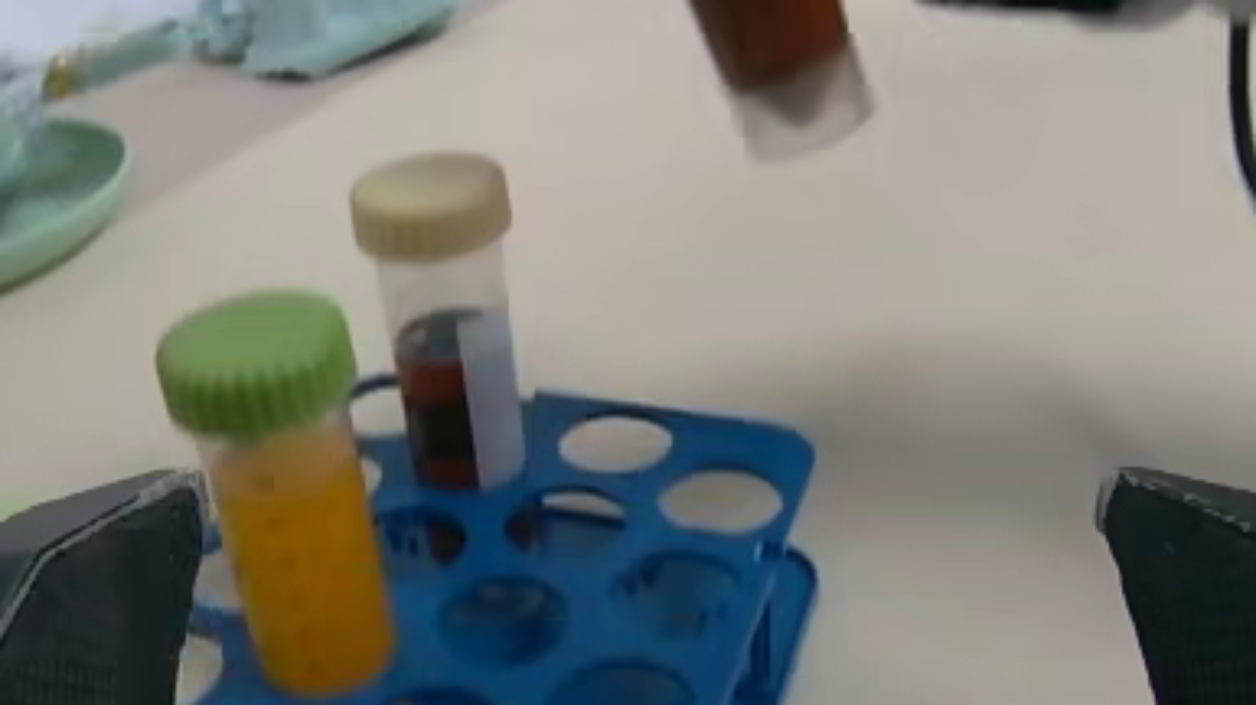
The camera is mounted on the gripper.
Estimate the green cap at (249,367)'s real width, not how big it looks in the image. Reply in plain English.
About 3.2 cm across.
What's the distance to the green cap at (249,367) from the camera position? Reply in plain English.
I'd estimate 21.4 cm.
